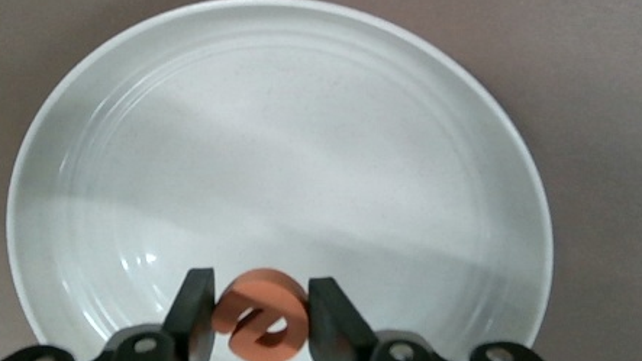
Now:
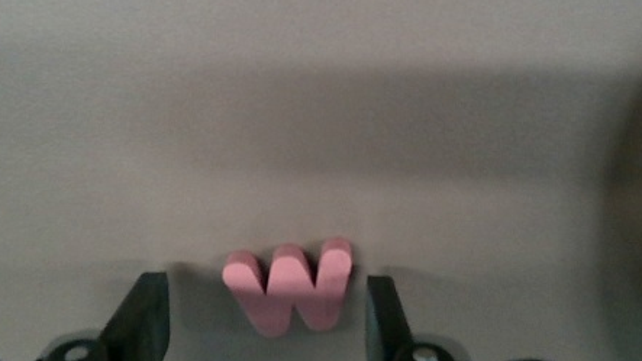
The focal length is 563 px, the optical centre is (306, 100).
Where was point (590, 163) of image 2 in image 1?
[9, 113]
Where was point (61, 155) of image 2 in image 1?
out of view
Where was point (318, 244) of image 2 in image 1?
out of view
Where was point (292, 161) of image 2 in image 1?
out of view
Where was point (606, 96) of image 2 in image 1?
[24, 71]
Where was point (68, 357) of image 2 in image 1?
on the gripper
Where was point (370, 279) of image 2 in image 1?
on the gripper
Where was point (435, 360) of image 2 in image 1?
on the gripper
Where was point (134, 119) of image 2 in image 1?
out of view
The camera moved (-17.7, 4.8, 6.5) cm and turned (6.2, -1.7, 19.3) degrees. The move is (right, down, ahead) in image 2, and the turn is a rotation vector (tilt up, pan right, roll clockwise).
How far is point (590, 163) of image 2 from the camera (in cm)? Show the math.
In image 1: (9, 113)
Lens distortion: small
Corrected for the turn = (9, 113) rotated by (-6.2, 1.7, -19.3) degrees = (56, 268)
Disparity in x = 56 - 590 = -534 px
Pixels from centre = 56 - 306 = -250 px
Depth = (focal length · move right - pixels from centre · move ahead) / disparity = (563 · (-17.7) - (-250) · 6.5) / (-534) = (-9965.1 - (-1625)) / (-534) = -8340.1 / (-534) = 15.6 cm
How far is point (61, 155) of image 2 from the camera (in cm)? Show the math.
In image 1: out of view, so can't triangulate
Depth ≈ 15.7 cm
